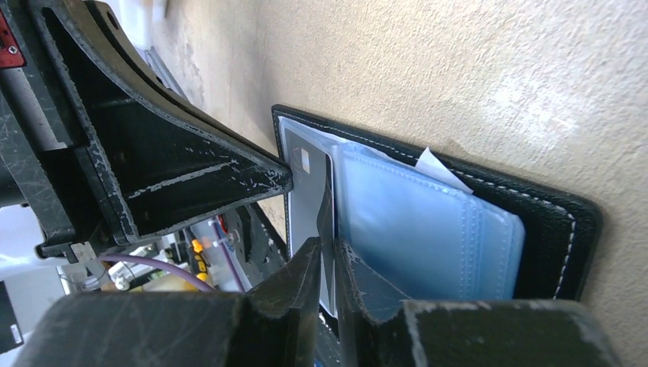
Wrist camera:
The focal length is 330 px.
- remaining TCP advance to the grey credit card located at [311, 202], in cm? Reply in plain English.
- Projected onto the approach axis, the distance from the fingertips to the grey credit card located at [311, 202] comes to 2.6 cm.
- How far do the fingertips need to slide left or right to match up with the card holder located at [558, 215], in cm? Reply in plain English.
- The arm's lateral step to align the jaws with the card holder located at [558, 215] is 5.2 cm to the right.
